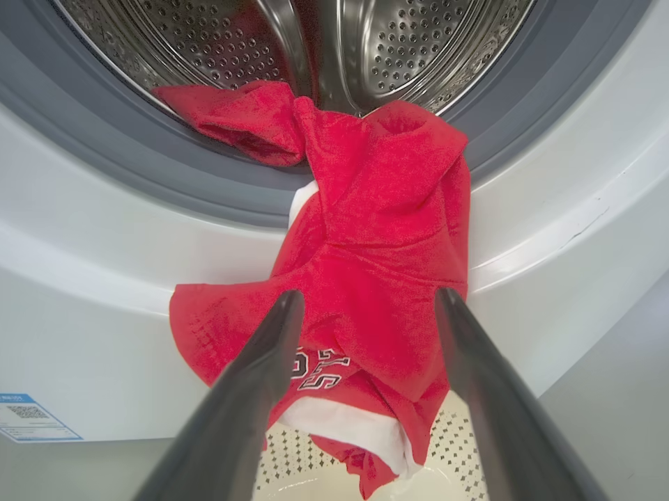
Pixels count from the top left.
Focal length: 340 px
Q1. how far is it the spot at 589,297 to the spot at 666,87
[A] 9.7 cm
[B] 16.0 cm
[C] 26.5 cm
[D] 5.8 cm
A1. B

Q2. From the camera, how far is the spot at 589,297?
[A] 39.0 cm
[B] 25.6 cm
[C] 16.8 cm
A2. B

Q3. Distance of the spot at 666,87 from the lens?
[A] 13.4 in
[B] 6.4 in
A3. B

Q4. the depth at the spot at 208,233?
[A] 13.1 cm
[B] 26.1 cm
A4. B

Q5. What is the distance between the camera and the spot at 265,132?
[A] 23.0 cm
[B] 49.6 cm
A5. A

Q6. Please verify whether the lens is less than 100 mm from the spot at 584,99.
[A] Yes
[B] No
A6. B

